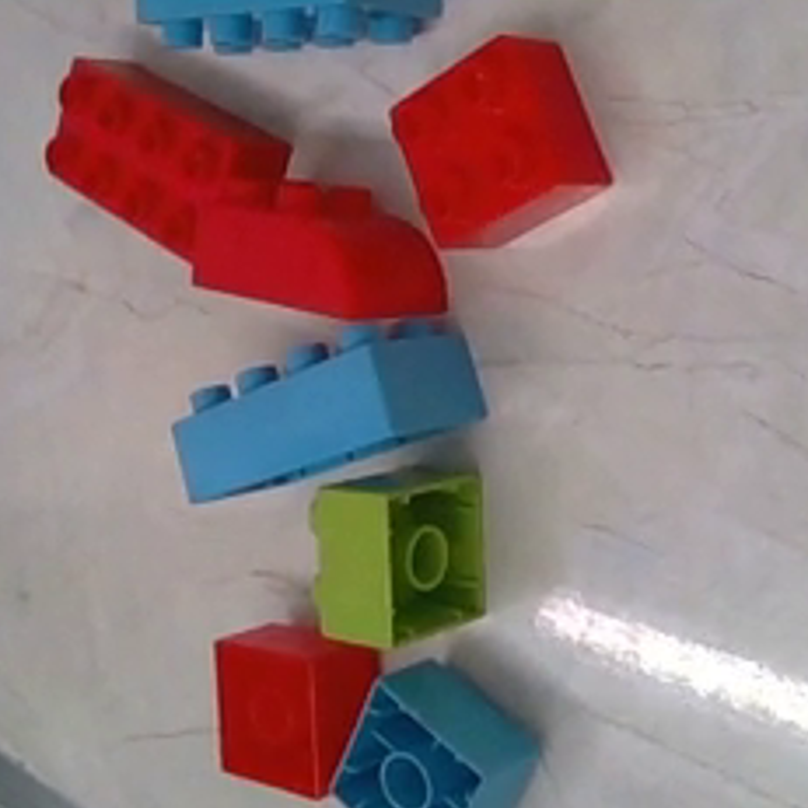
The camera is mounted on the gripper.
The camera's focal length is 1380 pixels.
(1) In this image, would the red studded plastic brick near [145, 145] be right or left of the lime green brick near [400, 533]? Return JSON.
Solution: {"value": "left"}
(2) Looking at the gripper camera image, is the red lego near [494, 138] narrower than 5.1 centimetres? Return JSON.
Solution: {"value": true}
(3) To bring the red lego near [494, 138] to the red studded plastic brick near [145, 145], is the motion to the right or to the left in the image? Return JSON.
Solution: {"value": "left"}
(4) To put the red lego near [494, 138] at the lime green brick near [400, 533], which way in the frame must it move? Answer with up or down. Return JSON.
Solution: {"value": "down"}
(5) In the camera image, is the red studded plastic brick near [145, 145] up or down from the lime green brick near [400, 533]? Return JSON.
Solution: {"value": "up"}
